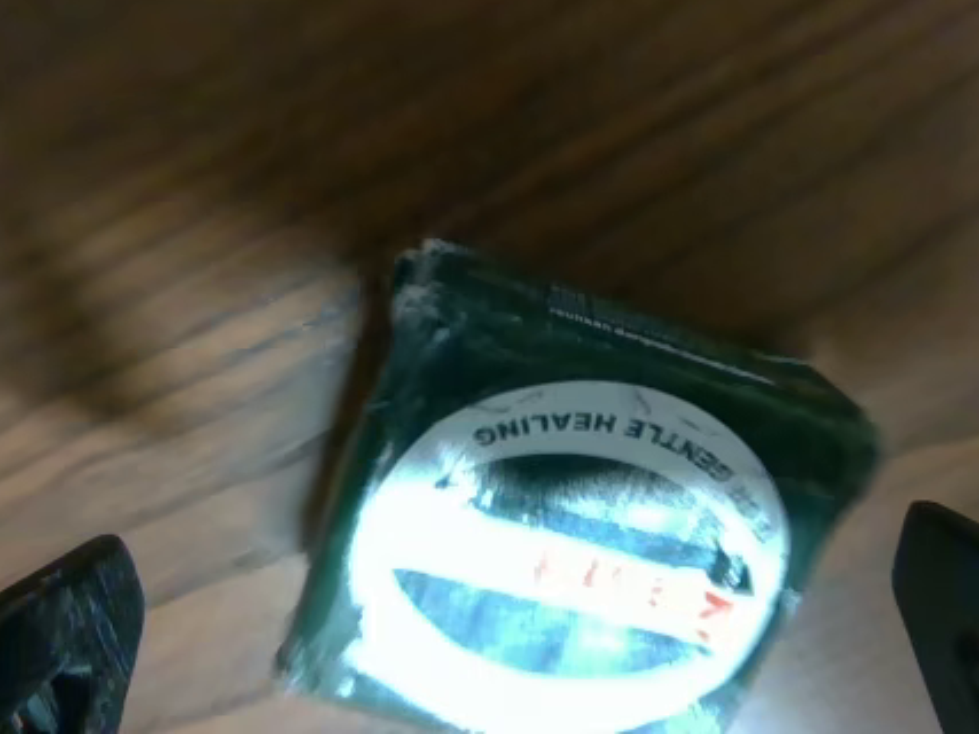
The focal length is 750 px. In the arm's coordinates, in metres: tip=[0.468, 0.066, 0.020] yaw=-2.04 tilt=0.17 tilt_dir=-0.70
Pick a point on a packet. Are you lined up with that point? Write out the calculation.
Packet: pixel (608, 469)
Where the gripper would land: (495, 580)
Gap right in the image ≈ 0.014 m
Gap up in the image ≈ 0.016 m
Image right, in the arm's axes = (cos(yaw), sin(yaw)) = (cos(-2.04), sin(-2.04)) = (-0.452, -0.892)
Image up, in the arm's axes = (-sin(yaw), cos(yaw)) = (0.892, -0.452)
Move = gap right × image right + gap up × image up = 0.014 × (-0.452, -0.892) + 0.016 × (0.892, -0.452) = (0.008, -0.020) m
Goal = tip + move = (0.468, 0.066) + (0.008, -0.020) = (0.476, 0.046) m
Length of the move = √(0.008² + (-0.020)²) = 0.022 m
Lined up (within 0.02 m)? 0.022 ≥ 0.02, so no
